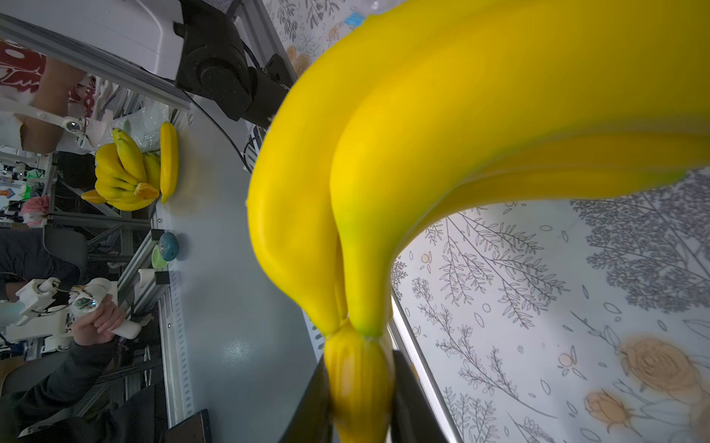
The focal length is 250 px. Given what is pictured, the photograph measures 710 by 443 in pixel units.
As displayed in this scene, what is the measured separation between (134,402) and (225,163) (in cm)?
69.1

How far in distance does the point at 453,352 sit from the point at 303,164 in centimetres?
21.7

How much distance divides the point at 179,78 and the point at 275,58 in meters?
0.18

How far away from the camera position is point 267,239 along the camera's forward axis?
0.215ft

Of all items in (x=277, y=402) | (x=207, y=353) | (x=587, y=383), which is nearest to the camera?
(x=587, y=383)

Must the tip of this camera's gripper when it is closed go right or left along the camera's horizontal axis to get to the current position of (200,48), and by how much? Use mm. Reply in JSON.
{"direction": "left", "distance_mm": 156}

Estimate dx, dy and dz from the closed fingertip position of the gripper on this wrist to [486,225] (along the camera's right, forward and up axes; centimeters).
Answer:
(10.8, 11.6, 4.9)

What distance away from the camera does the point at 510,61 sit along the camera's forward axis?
4.4 centimetres

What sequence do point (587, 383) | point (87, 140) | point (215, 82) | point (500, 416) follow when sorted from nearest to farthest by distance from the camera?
1. point (587, 383)
2. point (500, 416)
3. point (215, 82)
4. point (87, 140)

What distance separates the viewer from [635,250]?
160 mm

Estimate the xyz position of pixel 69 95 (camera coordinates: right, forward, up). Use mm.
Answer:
(-1141, 981, 473)

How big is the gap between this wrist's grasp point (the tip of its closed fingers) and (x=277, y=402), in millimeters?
308

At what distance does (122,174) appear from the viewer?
54.6cm

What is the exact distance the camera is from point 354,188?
0.174 ft

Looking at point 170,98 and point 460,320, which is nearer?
point 460,320

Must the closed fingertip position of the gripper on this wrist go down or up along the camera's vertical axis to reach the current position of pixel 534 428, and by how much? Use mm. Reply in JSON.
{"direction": "down", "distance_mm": 88}

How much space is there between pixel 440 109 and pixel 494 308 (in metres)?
0.20

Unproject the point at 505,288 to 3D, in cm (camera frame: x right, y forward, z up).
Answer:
(11.8, 19.9, -4.9)

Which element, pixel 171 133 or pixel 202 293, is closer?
pixel 202 293

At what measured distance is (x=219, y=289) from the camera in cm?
43.8

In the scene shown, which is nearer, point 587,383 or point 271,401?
point 587,383

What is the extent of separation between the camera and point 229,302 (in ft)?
1.36

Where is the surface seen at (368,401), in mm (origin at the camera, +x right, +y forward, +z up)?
(3, 68, -45)

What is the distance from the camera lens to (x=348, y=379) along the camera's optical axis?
0.07 metres

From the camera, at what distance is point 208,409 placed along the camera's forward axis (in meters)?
0.42

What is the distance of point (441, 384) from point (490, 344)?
5.6 cm

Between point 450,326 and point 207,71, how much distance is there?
33.4 cm
